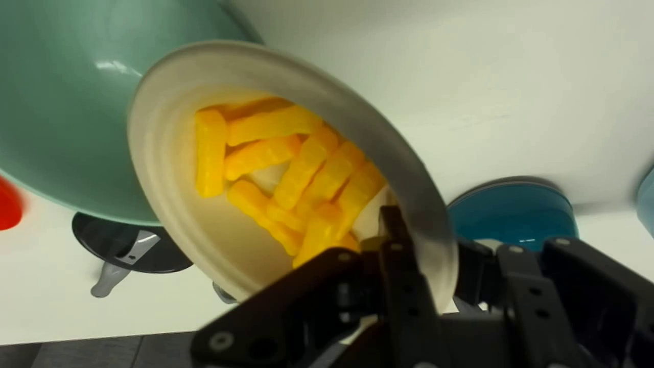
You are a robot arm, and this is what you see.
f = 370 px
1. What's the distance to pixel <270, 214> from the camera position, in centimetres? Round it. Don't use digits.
eighteen centimetres
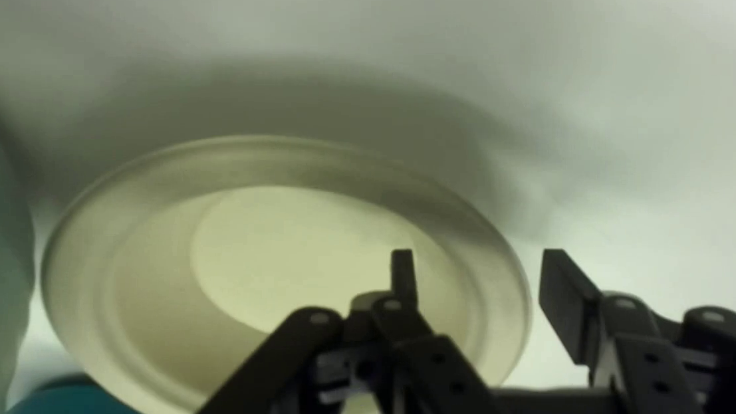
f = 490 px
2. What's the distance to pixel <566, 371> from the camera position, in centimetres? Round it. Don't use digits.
twenty-four centimetres
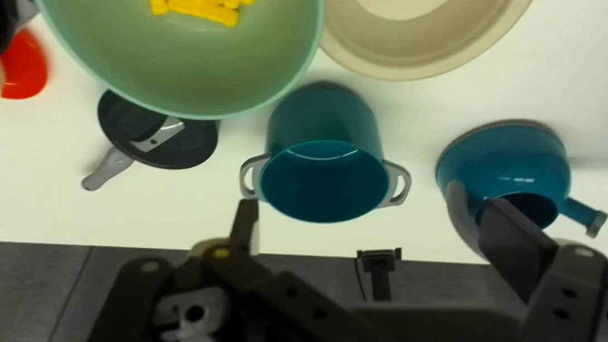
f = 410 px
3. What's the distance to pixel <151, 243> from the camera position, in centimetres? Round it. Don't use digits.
sixty-one centimetres
